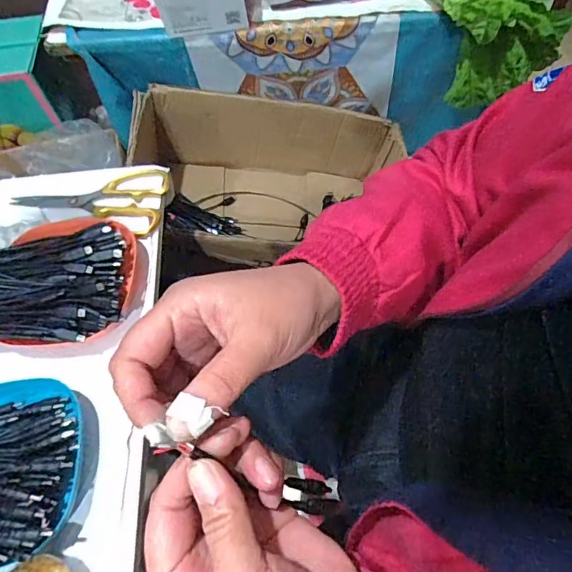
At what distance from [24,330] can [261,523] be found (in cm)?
30.5

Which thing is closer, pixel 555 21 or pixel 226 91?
pixel 555 21

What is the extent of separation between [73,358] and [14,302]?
74mm

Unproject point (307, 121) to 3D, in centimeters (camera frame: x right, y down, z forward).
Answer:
(3.8, -29.0, 80.6)

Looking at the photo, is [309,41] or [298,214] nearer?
[309,41]

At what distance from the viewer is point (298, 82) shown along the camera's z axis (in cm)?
75.4

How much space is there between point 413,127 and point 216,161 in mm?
371

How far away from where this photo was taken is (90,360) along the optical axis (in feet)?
1.55

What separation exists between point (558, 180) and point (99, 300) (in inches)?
14.83

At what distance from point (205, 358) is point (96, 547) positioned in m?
0.23

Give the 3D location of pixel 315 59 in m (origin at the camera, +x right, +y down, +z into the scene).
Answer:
(0.047, -0.356, 0.708)

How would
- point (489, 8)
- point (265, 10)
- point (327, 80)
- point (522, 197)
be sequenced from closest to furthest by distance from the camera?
point (522, 197)
point (489, 8)
point (265, 10)
point (327, 80)

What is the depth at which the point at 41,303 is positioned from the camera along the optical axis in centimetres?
44.6

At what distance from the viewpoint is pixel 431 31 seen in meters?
0.67

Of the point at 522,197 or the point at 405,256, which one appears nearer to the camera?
the point at 522,197

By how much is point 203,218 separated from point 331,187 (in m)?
0.27

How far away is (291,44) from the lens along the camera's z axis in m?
0.68

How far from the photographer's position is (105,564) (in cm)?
39.1

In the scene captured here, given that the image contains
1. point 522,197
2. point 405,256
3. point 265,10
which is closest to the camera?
point 522,197

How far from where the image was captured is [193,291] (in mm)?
248

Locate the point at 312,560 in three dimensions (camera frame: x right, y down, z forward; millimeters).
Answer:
(14, 130, 240)

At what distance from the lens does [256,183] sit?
35.25 inches

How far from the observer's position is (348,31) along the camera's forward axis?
2.201 feet
